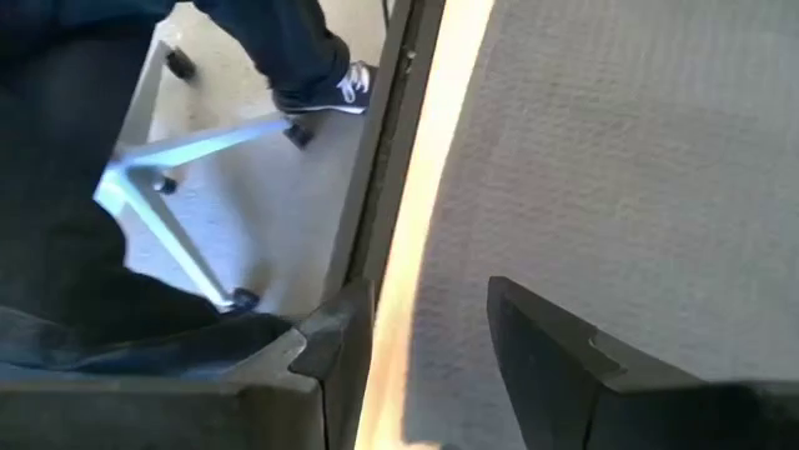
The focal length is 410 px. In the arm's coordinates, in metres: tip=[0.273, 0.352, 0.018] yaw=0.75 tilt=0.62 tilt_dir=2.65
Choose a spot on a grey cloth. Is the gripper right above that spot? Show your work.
Grey cloth: pixel (624, 164)
Where the gripper would land: (444, 299)
Offset right in the image ≈ 0.057 m
Offset up in the image ≈ 0.041 m
Image right, in the arm's axes = (cos(yaw), sin(yaw)) = (cos(0.75), sin(0.75)) = (0.732, 0.682)
Image up, in the arm's axes = (-sin(yaw), cos(yaw)) = (-0.682, 0.732)
Move = offset right × image right + offset up × image up = 0.057 × (0.732, 0.682) + 0.041 × (-0.682, 0.732) = (0.014, 0.069) m
New position = tip + move = (0.273, 0.352) + (0.014, 0.069) = (0.287, 0.421) m
Length of the move = √(0.014² + 0.069²) = 0.070 m
Lined up (within 0.02 m)? 0.070 ≥ 0.02, so no
